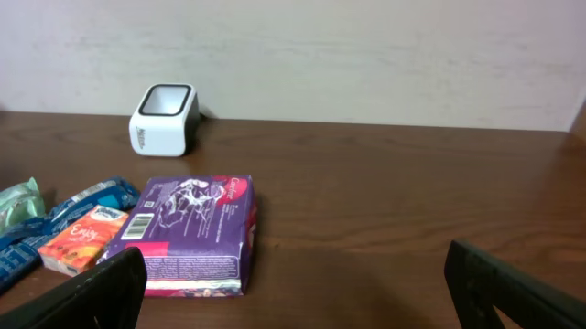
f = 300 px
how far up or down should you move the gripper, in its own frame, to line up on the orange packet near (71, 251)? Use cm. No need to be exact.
Down: 12cm.

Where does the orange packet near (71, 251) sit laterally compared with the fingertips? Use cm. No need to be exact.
Left: 20cm.

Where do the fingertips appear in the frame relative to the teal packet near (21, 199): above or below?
Below.

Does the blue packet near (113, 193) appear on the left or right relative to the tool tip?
Left.

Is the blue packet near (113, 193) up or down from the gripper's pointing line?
Down.

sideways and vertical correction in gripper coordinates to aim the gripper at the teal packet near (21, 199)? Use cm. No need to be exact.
Left: 29cm, down: 10cm.

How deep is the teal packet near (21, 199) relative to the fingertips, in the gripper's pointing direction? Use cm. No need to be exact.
20cm.

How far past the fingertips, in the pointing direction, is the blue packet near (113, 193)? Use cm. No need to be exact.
23cm.

